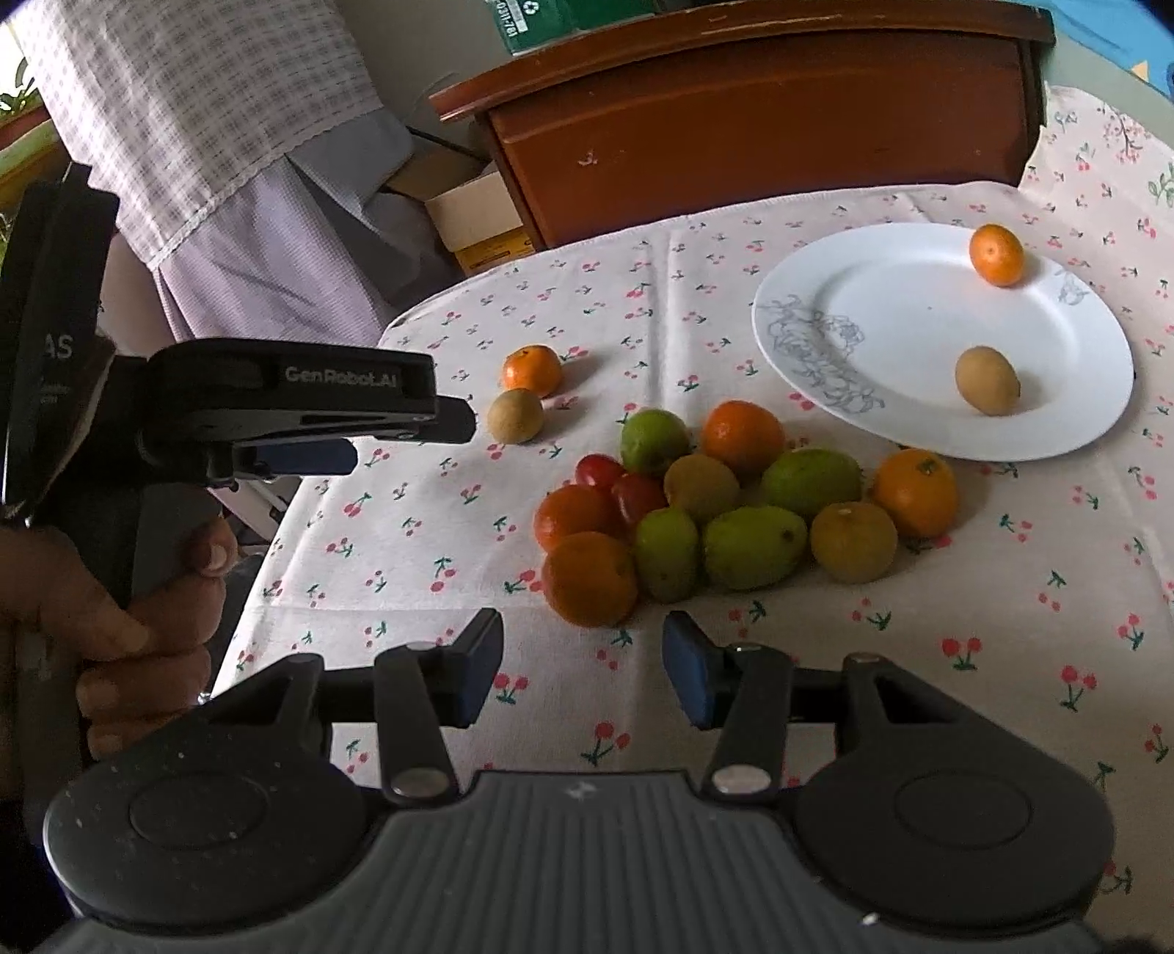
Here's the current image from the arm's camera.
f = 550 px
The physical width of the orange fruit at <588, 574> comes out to 3 centimeters.
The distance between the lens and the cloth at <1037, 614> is 13 centimeters.
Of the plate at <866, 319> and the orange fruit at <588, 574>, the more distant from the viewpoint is the plate.
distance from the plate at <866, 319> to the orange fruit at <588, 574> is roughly 20 centimeters
